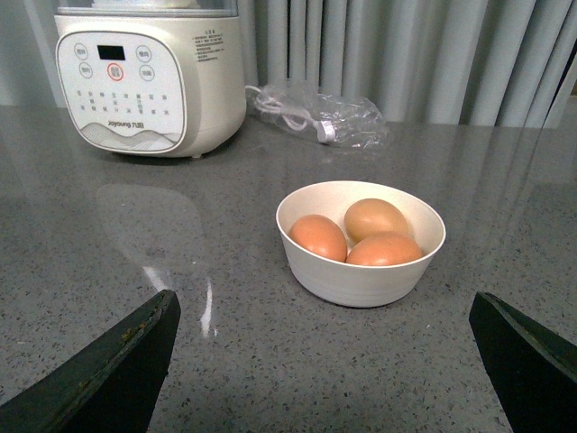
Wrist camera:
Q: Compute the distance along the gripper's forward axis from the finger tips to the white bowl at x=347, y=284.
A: 9.8cm from the fingertips.
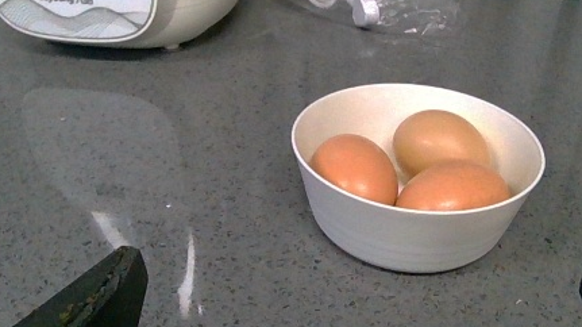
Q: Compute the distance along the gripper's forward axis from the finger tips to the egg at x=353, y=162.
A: 13.6cm from the fingertips.
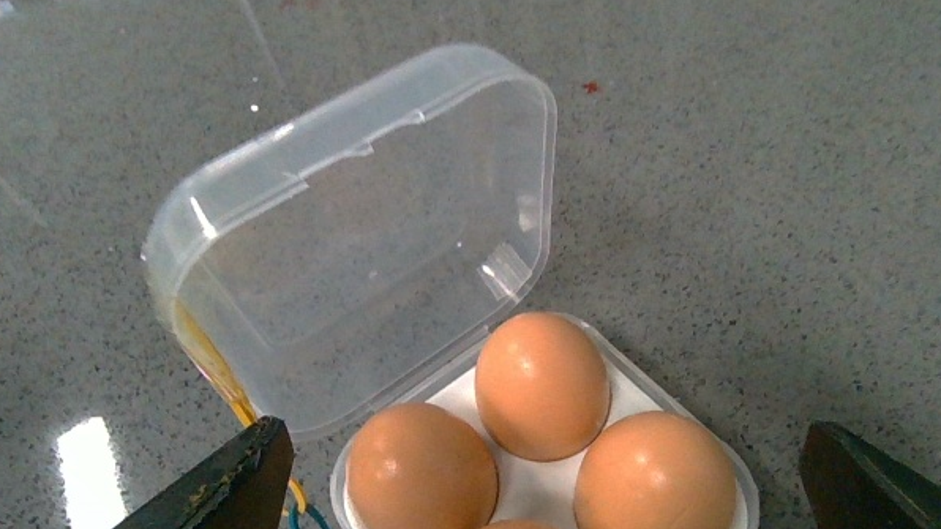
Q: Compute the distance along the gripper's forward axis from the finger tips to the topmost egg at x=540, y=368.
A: 7.2cm from the fingertips.
